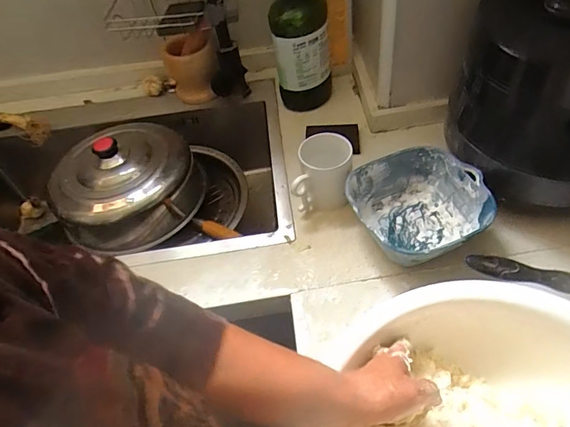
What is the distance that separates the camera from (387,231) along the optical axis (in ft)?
2.103

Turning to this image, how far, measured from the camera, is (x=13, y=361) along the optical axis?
179mm

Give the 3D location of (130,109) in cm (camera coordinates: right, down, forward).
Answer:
(-32.9, -22.3, 93.9)

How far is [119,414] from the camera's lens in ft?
0.668

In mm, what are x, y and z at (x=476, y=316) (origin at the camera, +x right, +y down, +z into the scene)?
(207, 112, 445)

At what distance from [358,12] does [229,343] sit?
2.423ft

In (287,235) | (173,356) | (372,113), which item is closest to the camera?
(173,356)

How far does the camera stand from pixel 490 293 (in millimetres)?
437

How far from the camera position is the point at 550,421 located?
43.0cm

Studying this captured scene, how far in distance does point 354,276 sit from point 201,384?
1.098 ft

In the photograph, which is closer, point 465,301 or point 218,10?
point 465,301

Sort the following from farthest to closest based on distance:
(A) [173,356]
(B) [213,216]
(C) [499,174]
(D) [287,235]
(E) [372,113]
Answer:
1. (B) [213,216]
2. (E) [372,113]
3. (D) [287,235]
4. (C) [499,174]
5. (A) [173,356]

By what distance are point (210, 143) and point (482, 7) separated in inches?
22.86

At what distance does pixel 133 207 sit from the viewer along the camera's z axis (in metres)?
0.752

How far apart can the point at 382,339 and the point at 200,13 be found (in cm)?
64.5

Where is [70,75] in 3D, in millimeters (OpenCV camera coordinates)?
(-465, -300, 966)

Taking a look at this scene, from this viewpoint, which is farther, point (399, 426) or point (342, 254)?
point (342, 254)

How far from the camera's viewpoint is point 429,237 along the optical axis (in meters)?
0.625

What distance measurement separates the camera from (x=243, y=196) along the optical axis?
0.842m

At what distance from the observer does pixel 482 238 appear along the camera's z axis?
599mm

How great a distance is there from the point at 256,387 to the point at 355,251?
0.339 metres

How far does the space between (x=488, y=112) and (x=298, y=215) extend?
1.036 feet

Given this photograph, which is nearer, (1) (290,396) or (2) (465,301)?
(1) (290,396)
